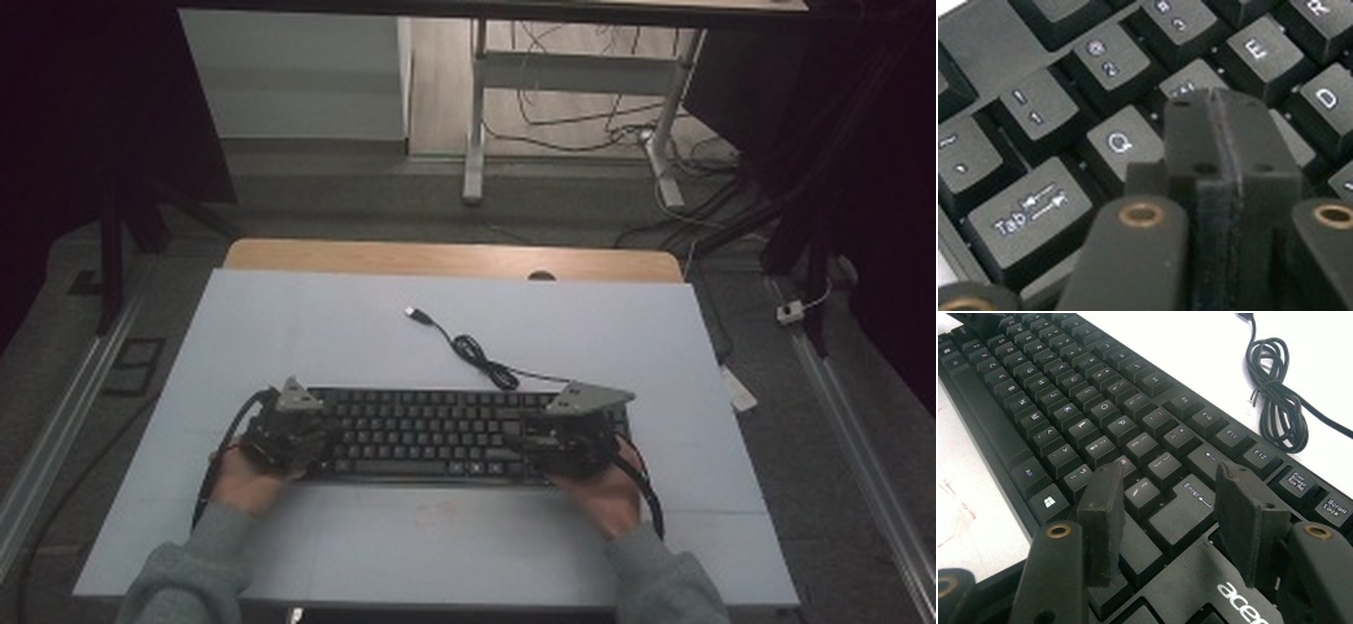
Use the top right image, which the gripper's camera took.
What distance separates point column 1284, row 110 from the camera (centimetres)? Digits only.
12.1
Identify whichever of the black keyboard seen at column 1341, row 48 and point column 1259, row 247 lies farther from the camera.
black keyboard seen at column 1341, row 48
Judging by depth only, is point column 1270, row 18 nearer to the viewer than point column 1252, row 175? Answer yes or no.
No.
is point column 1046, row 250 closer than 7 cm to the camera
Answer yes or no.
No.
